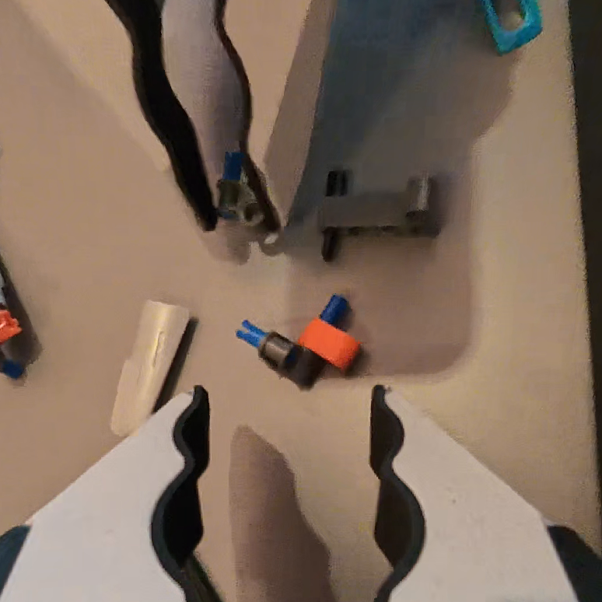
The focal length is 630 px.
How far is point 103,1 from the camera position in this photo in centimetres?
14.1

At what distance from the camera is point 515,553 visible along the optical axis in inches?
3.23

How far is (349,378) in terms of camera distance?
164mm

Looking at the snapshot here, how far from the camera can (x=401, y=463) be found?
10.2 cm

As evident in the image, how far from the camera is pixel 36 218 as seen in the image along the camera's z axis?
21.0cm

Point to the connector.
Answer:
(236,190)

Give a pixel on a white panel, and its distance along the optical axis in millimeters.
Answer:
(149, 360), 174 millimeters

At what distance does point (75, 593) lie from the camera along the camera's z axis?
0.241 ft

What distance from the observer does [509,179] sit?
0.170m

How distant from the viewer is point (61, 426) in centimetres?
18.3
